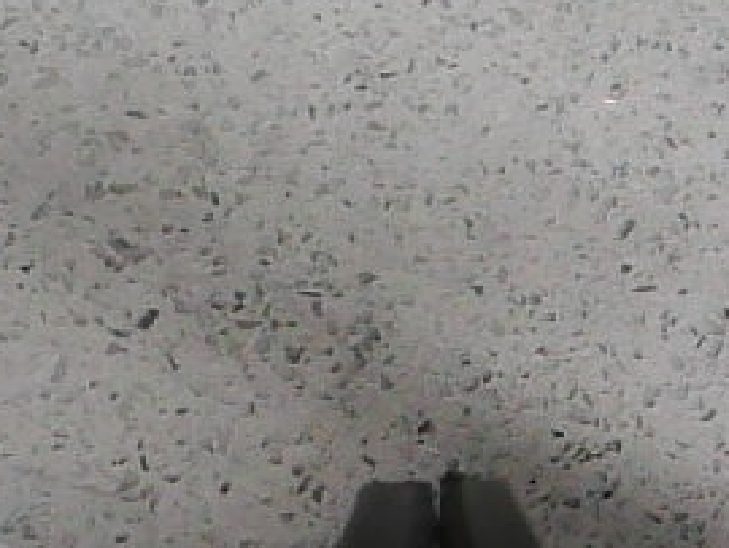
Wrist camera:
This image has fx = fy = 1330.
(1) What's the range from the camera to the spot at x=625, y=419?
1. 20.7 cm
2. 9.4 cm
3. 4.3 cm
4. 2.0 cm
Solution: 1
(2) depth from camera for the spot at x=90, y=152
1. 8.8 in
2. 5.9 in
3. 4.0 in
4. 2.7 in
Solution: 1
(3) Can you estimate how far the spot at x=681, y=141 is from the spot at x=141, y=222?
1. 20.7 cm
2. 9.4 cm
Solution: 2
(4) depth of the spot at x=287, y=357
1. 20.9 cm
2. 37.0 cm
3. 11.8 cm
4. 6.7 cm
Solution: 1
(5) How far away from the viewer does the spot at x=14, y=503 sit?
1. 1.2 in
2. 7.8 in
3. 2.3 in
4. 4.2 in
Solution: 2
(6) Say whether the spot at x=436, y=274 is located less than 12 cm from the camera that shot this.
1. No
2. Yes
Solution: 1
